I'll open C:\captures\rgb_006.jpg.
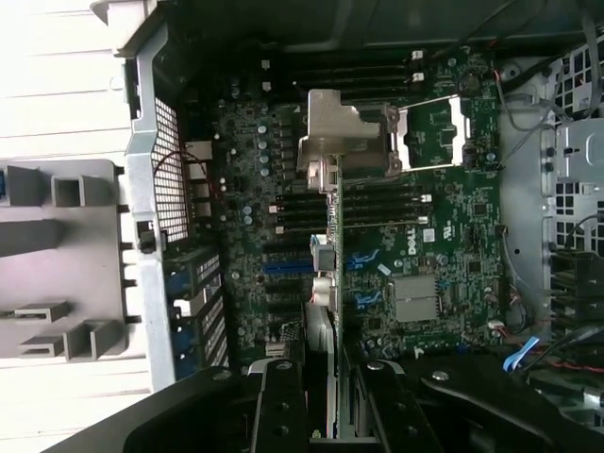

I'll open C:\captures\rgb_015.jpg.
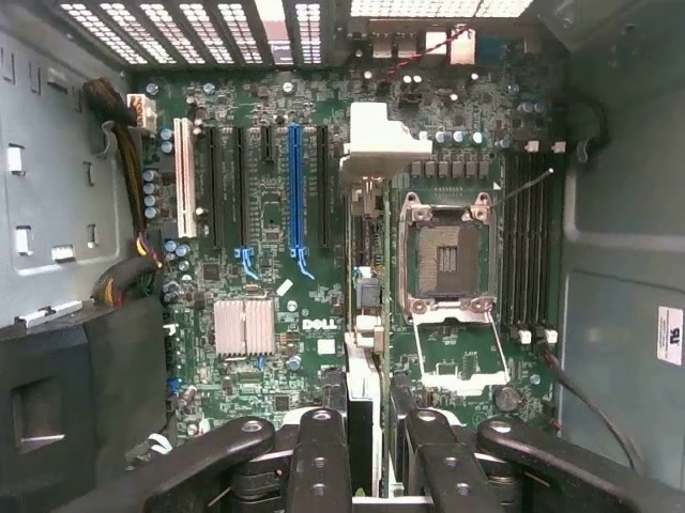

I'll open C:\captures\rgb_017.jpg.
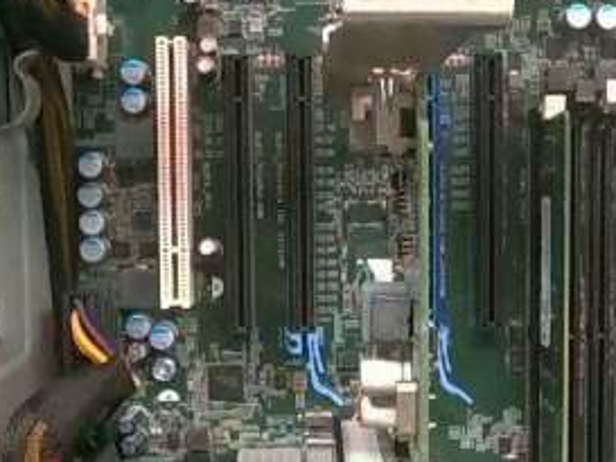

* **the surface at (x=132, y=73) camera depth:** 11.3in
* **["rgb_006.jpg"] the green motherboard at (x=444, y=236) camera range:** 14.9in
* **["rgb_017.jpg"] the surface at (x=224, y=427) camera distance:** 11.8in
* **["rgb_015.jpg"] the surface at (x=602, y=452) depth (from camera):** 11.2in
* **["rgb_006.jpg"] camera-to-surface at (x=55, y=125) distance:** 15.0in
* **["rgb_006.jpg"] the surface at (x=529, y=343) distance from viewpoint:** 11.4in
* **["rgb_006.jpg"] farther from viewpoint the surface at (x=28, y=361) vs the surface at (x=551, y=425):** the surface at (x=28, y=361)
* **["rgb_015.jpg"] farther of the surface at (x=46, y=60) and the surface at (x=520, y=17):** the surface at (x=520, y=17)
